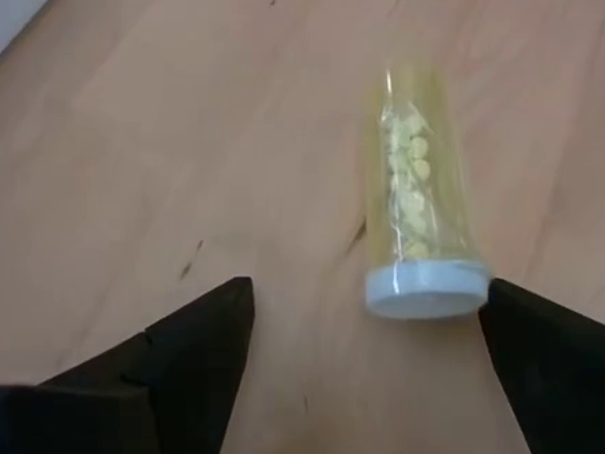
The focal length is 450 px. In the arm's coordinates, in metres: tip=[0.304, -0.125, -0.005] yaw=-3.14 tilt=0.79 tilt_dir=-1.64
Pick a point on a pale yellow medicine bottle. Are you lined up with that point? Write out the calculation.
Pale yellow medicine bottle: at (425, 202)
Where the gripper would land if lowered straight down: (363, 305)
Error right in the image ≈ 0.015 m
Error up in the image ≈ 0.023 m
Image right, in the arm's axes = (cos(yaw), sin(yaw)) = (cos(-3.14), sin(-3.14)) = (-1.000, -0.002)
Image up, in the arm's axes = (-sin(yaw), cos(yaw)) = (0.002, -1.000)
Move = error right × image right + error up × image up = 0.015 × (-1.000, -0.002) + 0.023 × (0.002, -1.000) = (-0.015, -0.023) m
Goal = tip + move = (0.304, -0.125) + (-0.015, -0.023) = (0.289, -0.148) m
Distance to move = √((-0.015)² + (-0.023)²) = 0.027 m
Lined up (within 0.02 m)? 0.027 ≥ 0.02, so no
